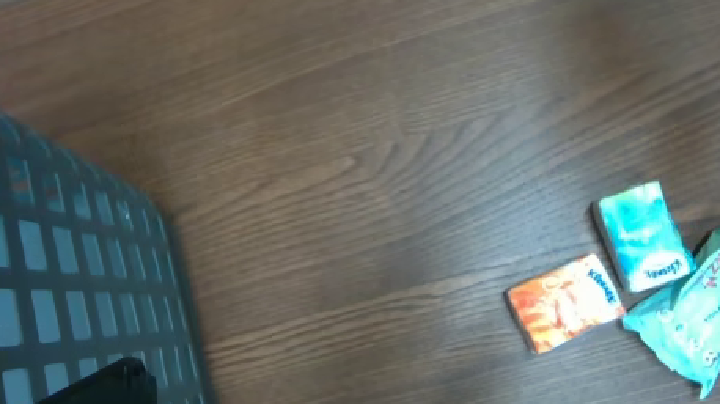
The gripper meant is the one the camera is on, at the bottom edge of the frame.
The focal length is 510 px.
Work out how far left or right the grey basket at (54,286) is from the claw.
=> 18.6 centimetres to the left
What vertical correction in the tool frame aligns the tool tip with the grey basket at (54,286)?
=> 7.5 centimetres down
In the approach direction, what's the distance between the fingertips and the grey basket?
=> roughly 13.9 centimetres
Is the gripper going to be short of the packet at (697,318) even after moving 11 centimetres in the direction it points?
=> yes
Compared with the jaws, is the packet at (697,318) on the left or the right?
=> right
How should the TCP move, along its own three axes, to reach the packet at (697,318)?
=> 19.8 centimetres to the right, 16.2 centimetres down, 22.5 centimetres forward
